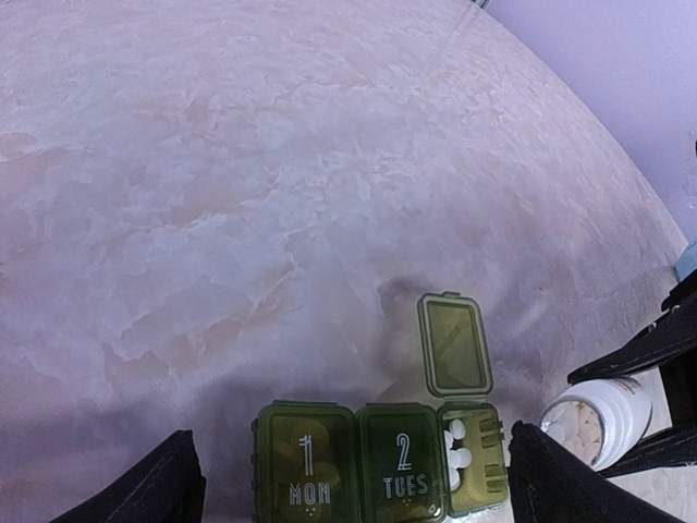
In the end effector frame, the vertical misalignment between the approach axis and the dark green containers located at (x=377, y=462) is 10 millimetres down.
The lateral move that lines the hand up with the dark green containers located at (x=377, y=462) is 7 millimetres right.
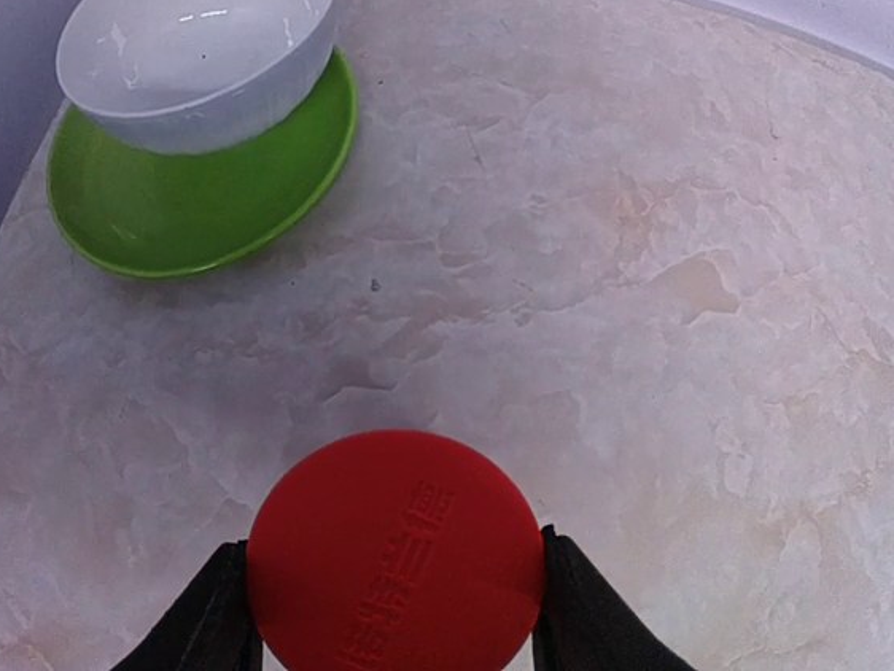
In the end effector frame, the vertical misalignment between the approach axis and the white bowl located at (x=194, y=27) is 95 millimetres up.
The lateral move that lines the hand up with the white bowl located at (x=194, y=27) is 91 millimetres left.
